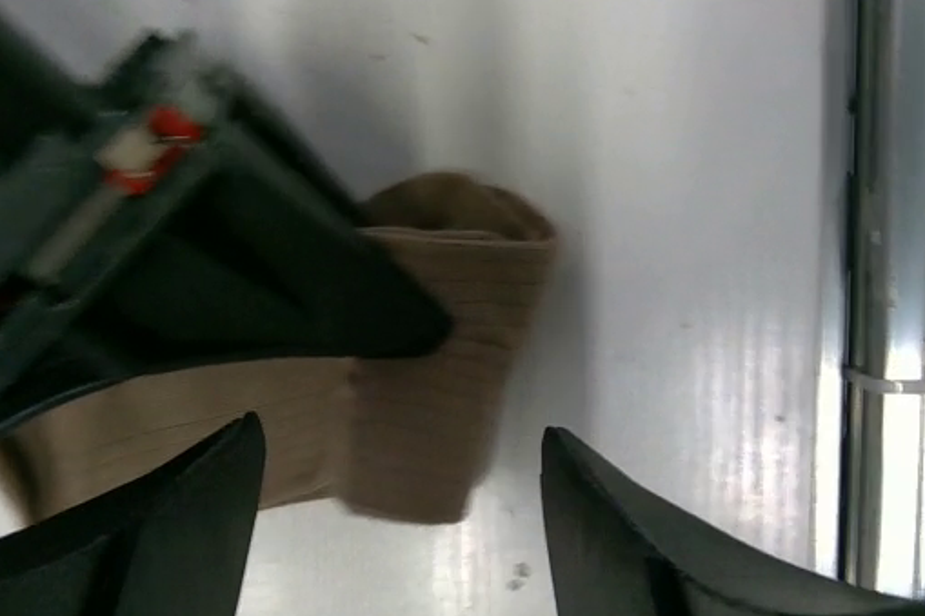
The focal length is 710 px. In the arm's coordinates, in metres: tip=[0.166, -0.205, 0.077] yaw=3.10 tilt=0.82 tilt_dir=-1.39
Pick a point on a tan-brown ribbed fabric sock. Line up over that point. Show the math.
Tan-brown ribbed fabric sock: pixel (389, 437)
Going straight down, the gripper lands at: (439, 413)
Offset right in the image ≈ -0.014 m
Offset up in the image ≈ -0.007 m
Image right, in the arm's axes = (cos(yaw), sin(yaw)) = (cos(3.10), sin(3.10)) = (-0.999, 0.042)
Image up, in the arm's axes = (-sin(yaw), cos(yaw)) = (-0.042, -0.999)
Move = offset right × image right + offset up × image up = -0.014 × (-0.999, 0.042) + (-0.007) × (-0.042, -0.999) = (0.014, 0.006) m
Target = tip + move = (0.166, -0.205) + (0.014, 0.006) = (0.180, -0.199) m
Length of the move = √(0.014² + 0.006²) = 0.015 m
Lined up to begin with (within 0.02 m)? 0.015 < 0.02, so yes
